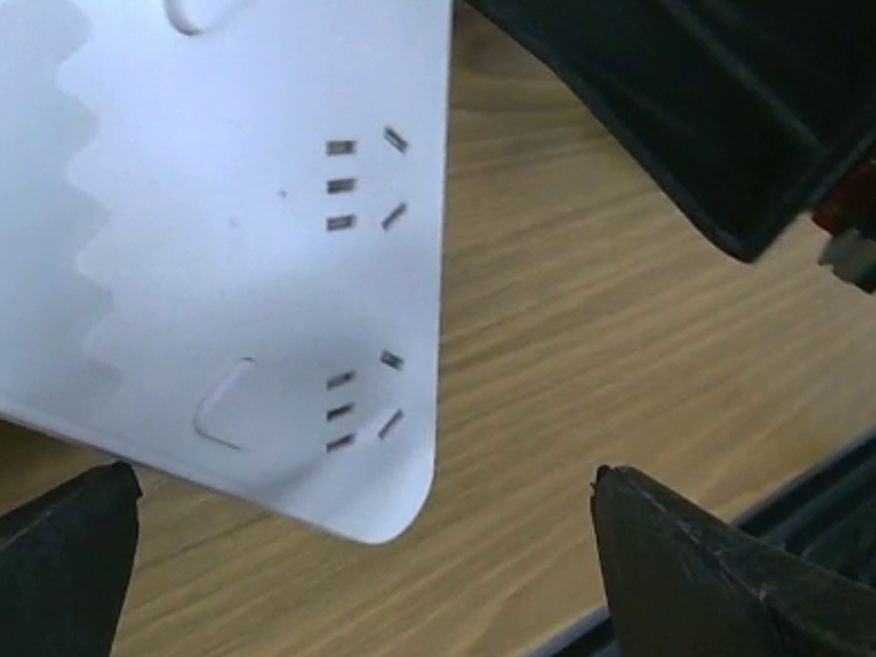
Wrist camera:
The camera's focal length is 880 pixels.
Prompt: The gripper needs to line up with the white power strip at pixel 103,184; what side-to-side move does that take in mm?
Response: Left by 33 millimetres.

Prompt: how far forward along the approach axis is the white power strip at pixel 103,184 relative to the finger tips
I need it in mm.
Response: 11 millimetres.

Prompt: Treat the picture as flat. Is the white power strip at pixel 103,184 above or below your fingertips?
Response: Above.

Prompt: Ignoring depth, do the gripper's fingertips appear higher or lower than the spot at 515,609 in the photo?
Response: Higher.

